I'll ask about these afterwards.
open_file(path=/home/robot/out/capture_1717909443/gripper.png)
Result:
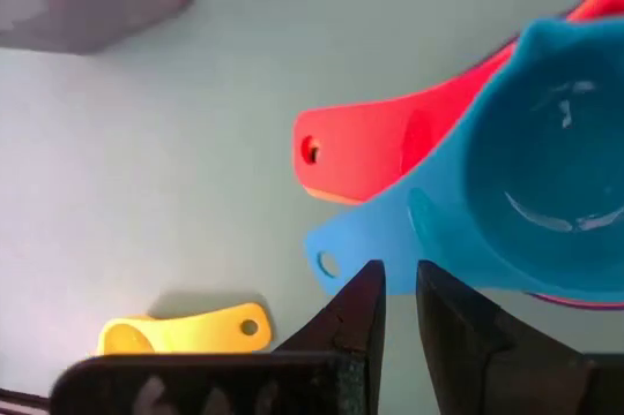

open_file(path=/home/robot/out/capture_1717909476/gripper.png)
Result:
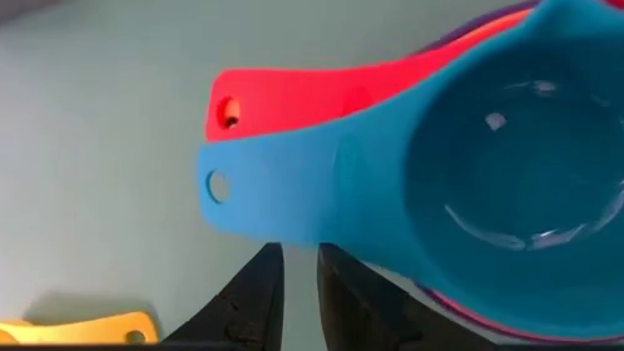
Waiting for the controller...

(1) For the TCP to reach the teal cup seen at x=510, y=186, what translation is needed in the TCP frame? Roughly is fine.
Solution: Roughly 62 mm to the right, 16 mm up and 14 mm forward.
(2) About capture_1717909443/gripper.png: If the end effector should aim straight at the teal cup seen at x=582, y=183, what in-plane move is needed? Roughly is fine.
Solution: Shift 58 mm to the right and 23 mm up.
